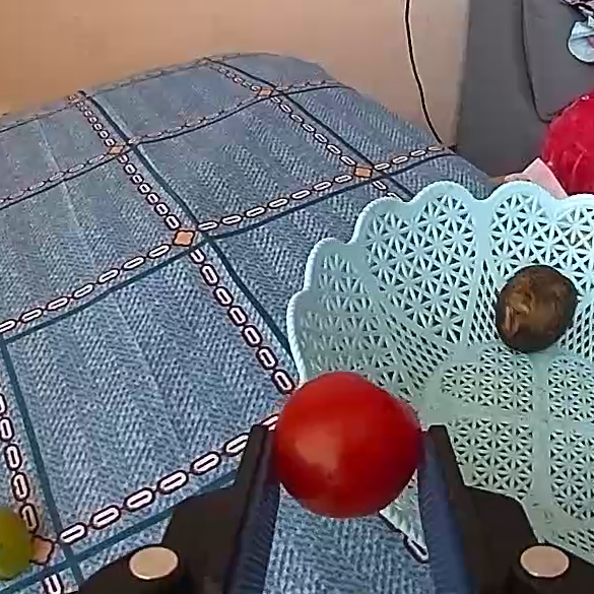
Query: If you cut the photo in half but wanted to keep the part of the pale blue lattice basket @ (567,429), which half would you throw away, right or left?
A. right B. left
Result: B
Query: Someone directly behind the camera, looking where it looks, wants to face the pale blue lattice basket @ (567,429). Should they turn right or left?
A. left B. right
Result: B
